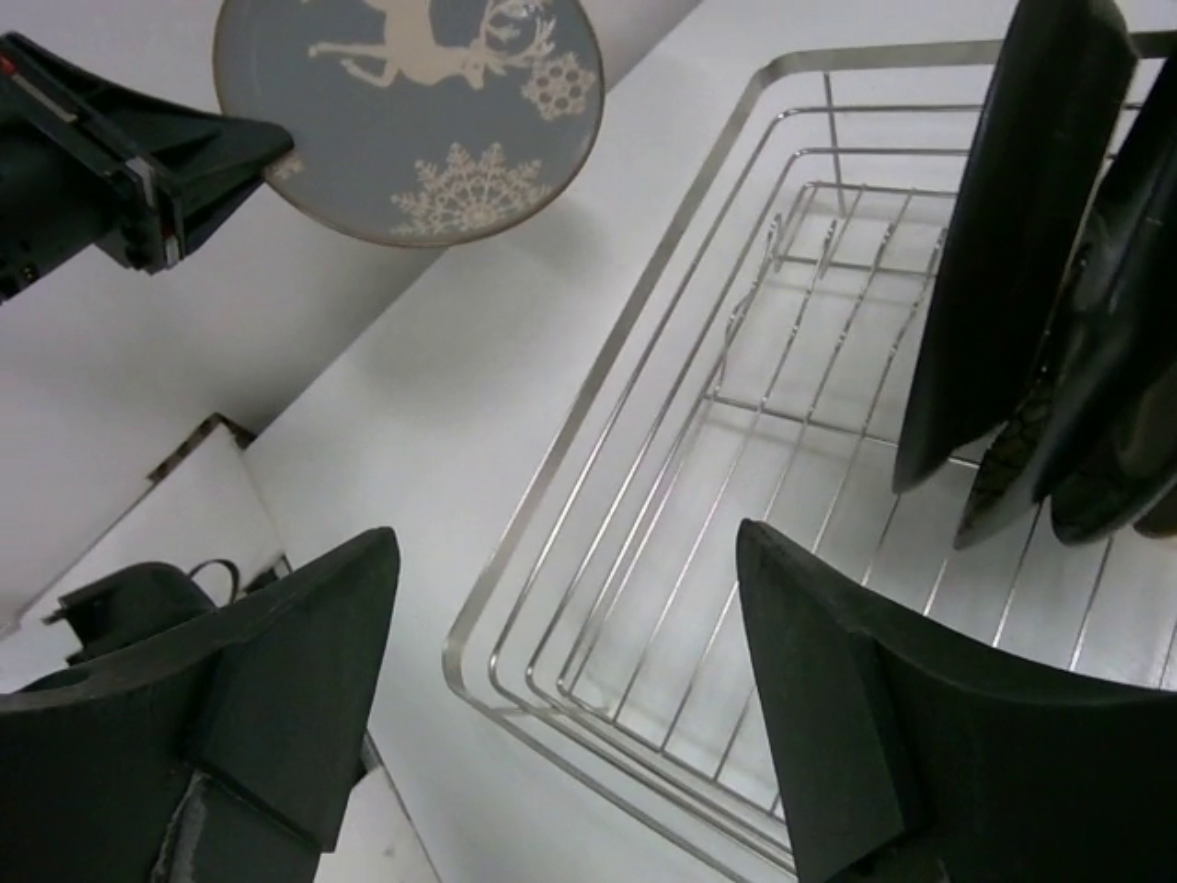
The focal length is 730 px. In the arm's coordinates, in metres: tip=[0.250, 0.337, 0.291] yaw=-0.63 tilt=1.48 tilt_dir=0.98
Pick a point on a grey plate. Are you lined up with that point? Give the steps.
Grey plate: pixel (444, 118)
Where the gripper would land if it went straight down: (812, 765)
Gap right in the image ≈ -0.108 m
Gap up in the image ≈ 0.309 m
Image right, in the arm's axes = (cos(yaw), sin(yaw)) = (cos(-0.63), sin(-0.63)) = (0.808, -0.589)
Image up, in the arm's axes = (-sin(yaw), cos(yaw)) = (0.589, 0.808)
Move = gap right × image right + gap up × image up = -0.108 × (0.808, -0.589) + 0.309 × (0.589, 0.808) = (0.095, 0.313) m
Goal = tip + move = (0.250, 0.337) + (0.095, 0.313) = (0.345, 0.650) m
Distance to move = √(0.095² + 0.313²) = 0.327 m
Lined up (within 0.02 m)? 0.327 ≥ 0.02, so no
